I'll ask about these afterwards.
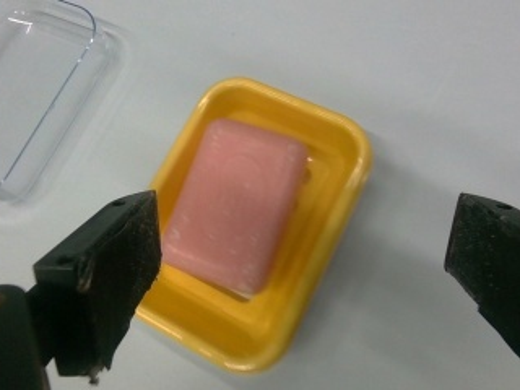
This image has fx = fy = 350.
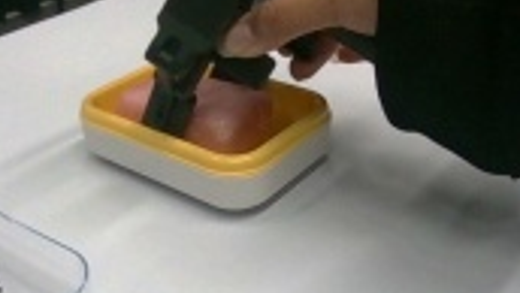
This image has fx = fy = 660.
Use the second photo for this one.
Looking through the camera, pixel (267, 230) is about 32.7 cm away.
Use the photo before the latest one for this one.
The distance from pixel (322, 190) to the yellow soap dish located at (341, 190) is 2.5 cm.
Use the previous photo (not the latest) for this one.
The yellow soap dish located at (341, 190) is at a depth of 16.4 cm.
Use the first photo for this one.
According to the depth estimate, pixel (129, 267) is 7.8 cm from the camera.
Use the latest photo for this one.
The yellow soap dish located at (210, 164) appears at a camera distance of 32.3 cm.
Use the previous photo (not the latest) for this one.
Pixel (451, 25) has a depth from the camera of 21.8 cm.
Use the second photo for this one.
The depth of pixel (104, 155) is 37.3 cm.
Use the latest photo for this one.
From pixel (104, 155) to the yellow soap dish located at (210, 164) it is 8.2 cm.
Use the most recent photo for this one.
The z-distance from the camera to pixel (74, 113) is 44.4 cm.
